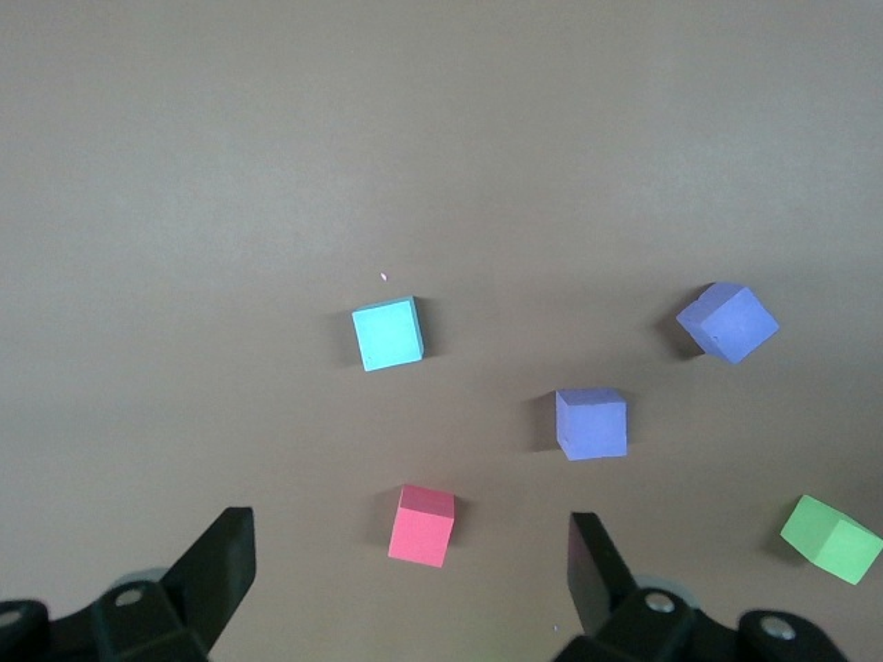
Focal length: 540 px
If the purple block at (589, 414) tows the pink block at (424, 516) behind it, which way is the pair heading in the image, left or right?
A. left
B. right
B.
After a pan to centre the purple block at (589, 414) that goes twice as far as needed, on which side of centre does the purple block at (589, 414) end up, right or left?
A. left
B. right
A.
